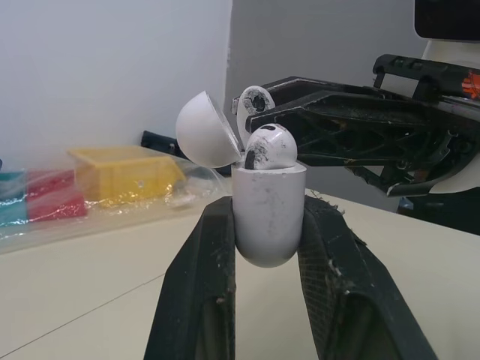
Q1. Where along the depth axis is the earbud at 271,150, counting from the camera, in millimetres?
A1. 77

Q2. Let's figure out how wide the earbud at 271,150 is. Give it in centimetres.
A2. 1.4

